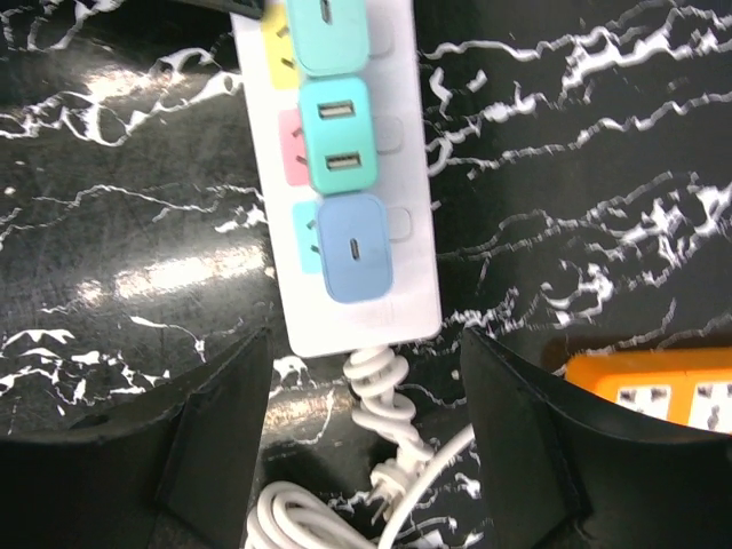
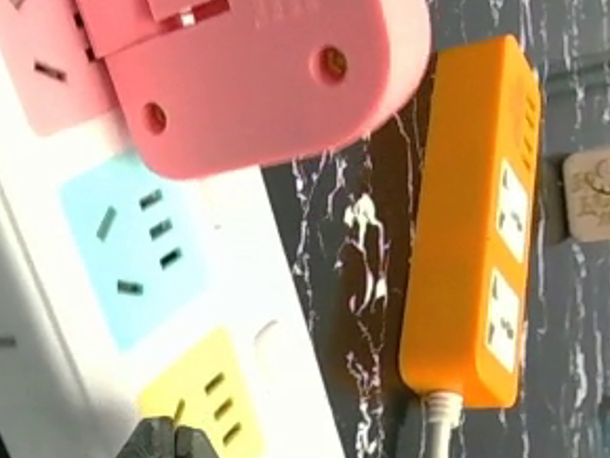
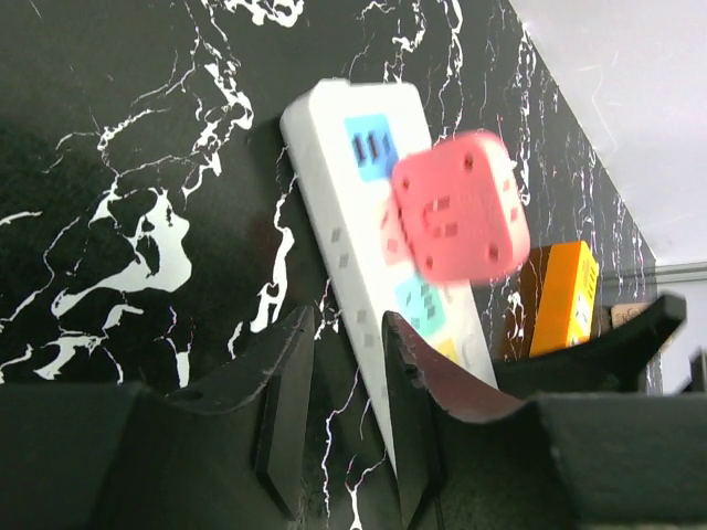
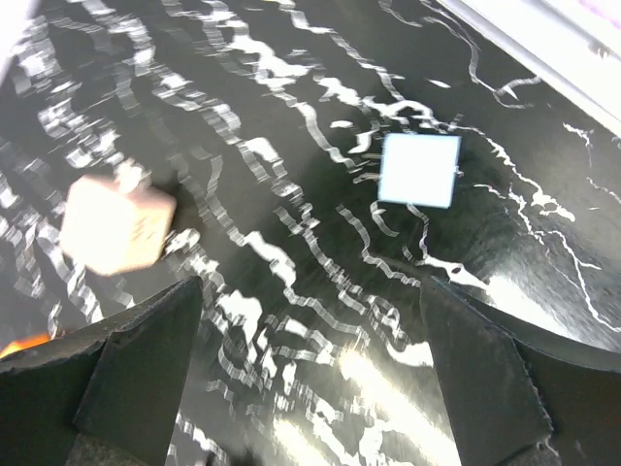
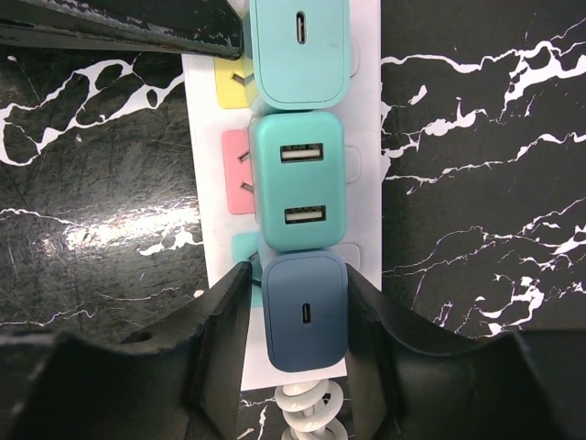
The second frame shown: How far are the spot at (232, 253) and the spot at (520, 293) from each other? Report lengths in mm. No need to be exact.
204 mm
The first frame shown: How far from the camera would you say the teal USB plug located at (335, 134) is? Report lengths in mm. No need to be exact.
160 mm
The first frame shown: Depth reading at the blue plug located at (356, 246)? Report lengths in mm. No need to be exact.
173 mm
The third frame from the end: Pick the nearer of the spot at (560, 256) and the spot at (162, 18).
the spot at (162, 18)
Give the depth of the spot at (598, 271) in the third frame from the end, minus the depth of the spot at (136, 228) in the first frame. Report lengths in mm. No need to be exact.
329 mm
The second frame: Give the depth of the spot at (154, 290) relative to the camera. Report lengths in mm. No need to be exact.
159 mm
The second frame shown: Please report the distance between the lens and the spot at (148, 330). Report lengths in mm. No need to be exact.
155 mm
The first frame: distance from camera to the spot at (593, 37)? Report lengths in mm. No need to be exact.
236 mm
